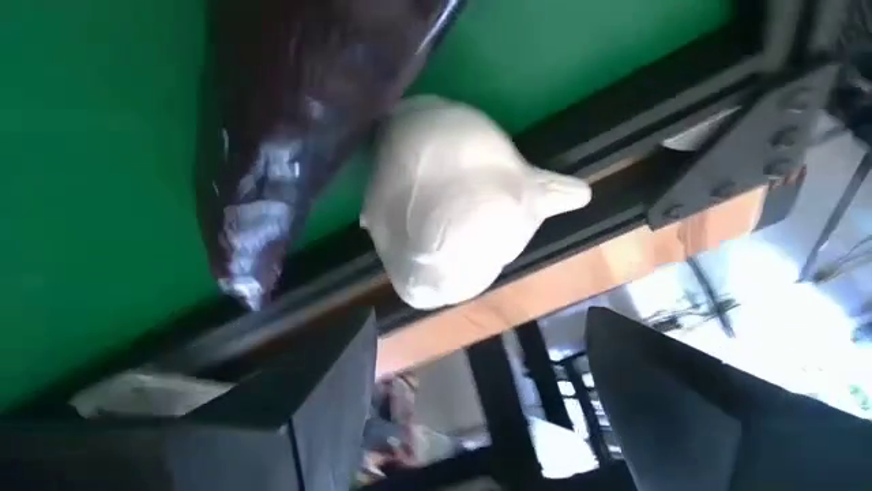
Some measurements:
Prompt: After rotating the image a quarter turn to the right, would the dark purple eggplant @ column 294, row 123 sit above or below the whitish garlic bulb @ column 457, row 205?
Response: Above

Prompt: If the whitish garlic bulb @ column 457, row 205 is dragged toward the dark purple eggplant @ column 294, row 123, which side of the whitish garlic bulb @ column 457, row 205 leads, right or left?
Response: Left

